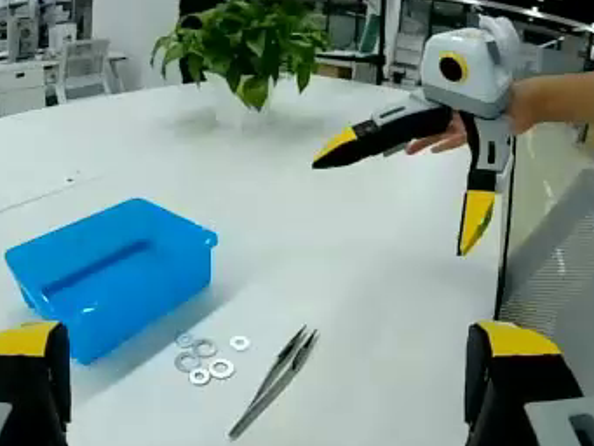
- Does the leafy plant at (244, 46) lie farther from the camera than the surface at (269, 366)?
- Yes
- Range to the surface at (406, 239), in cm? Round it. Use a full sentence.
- In camera coordinates, the surface at (406, 239) has a depth of 46 centimetres.
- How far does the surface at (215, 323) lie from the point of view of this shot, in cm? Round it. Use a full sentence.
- From the lens, the surface at (215, 323) is about 30 centimetres away.
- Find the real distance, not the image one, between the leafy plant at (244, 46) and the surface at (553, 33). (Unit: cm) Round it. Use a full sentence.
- Taking depth into account, the leafy plant at (244, 46) and the surface at (553, 33) are 621 centimetres apart.
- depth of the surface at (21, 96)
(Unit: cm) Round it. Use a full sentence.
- The surface at (21, 96) sits 194 centimetres from the camera.
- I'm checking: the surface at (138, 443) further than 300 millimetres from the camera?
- No
